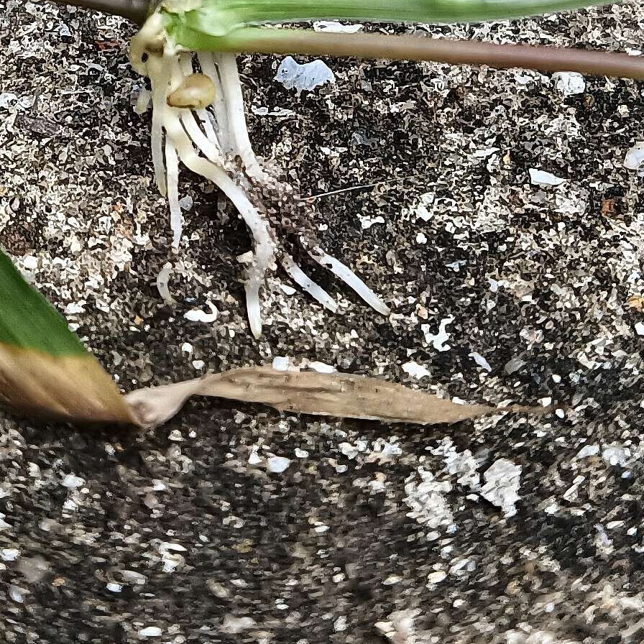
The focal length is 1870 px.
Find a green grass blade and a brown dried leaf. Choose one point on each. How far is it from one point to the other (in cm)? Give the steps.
Green grass blade: at (440, 6), depth ≈ 10.5 cm
Brown dried leaf: at (309, 397), depth ≈ 10.6 cm
Difference across the image ≈ 2.3 cm
Depth difference = 10.6 - 10.5 = 0.1 cm
Total distance = √(difference across the image² + depth difference²) = √(2.3² + 0.1²) = 2.3 cm
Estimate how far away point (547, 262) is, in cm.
11.3
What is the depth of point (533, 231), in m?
0.114
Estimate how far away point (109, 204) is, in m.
0.114
